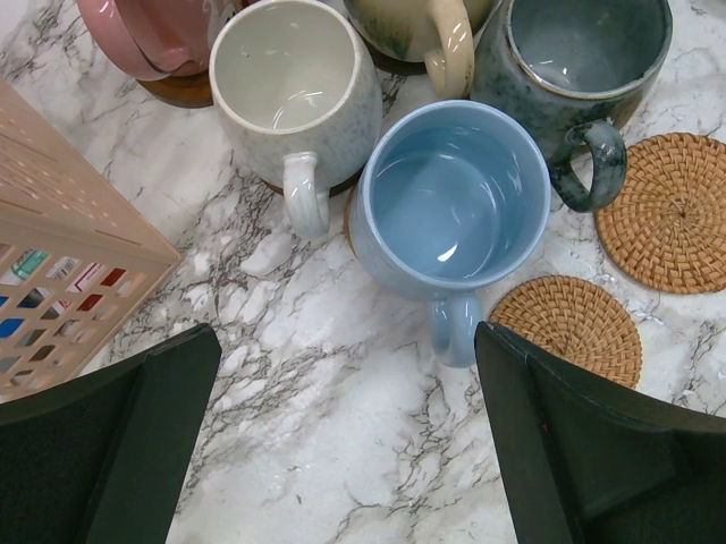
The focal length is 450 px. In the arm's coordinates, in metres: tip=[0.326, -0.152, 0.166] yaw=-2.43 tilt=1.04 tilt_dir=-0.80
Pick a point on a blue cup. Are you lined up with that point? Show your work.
Blue cup: pixel (448, 210)
Spot straight below the gripper: (375, 341)
Error right in the picture ≈ 0.050 m
Error up in the picture ≈ 0.085 m
Picture right, in the arm's axes = (cos(yaw), sin(yaw)) = (cos(-2.43), sin(-2.43)) = (-0.757, -0.653)
Picture up, in the arm's axes = (-sin(yaw), cos(yaw)) = (0.653, -0.757)
Move = error right * picture right + error up * picture up = 0.050 * (-0.757, -0.653) + 0.085 * (0.653, -0.757) = (0.018, -0.097) m
Target = tip + move = (0.326, -0.152) + (0.018, -0.097) = (0.344, -0.249) m
Length of the move = sqrt(0.018^2 + (-0.097)^2) = 0.099 m
Lined up (within 0.02 m)? 0.099 >= 0.02, so no
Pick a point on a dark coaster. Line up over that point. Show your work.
Dark coaster: pixel (183, 91)
Spot straight below the gripper: (375, 341)
Error right in the picture ≈ -0.136 m
Error up in the picture ≈ 0.179 m
Picture right, in the arm's axes = (cos(yaw), sin(yaw)) = (cos(-2.43), sin(-2.43)) = (-0.757, -0.653)
Picture up, in the arm's axes = (-sin(yaw), cos(yaw)) = (0.653, -0.757)
Move = error right * picture right + error up * picture up = -0.136 * (-0.757, -0.653) + 0.179 * (0.653, -0.757) = (0.220, -0.047) m
Target = tip + move = (0.326, -0.152) + (0.220, -0.047) = (0.546, -0.199) m
Length of the move = sqrt(0.220^2 + (-0.047)^2) = 0.225 m
Lined up already (within 0.02 m)? 0.225 >= 0.02, so no
